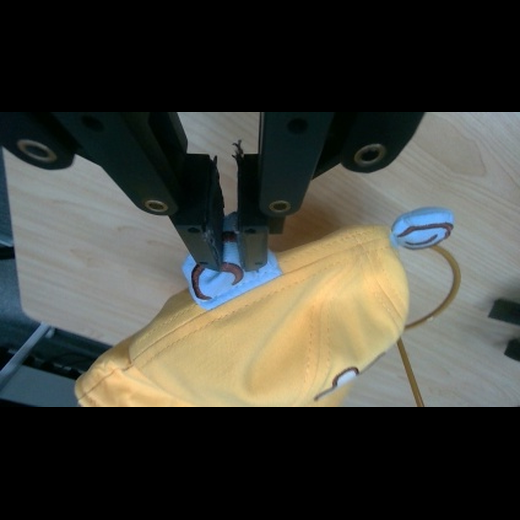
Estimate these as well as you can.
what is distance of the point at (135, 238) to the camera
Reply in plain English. From the lens, the point at (135, 238) is about 11.5 inches away.
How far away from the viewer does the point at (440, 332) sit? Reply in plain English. The camera sees the point at (440, 332) at a depth of 14.0 inches.
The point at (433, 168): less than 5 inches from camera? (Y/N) N
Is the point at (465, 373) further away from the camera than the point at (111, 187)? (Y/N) Y
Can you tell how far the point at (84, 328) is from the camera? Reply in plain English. The image puts the point at (84, 328) at a depth of 16.4 inches.
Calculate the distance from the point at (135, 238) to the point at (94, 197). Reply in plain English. The straight-line distance between the point at (135, 238) and the point at (94, 197) is 2.2 inches.
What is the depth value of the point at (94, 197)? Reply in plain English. The point at (94, 197) appears at a camera distance of 10.4 inches.
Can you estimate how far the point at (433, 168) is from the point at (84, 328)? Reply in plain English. Going straight from the point at (84, 328) to the point at (433, 168) covers 19.6 inches.
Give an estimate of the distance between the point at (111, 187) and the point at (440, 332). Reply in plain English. The actual distance between the point at (111, 187) and the point at (440, 332) is close to 17.0 inches.
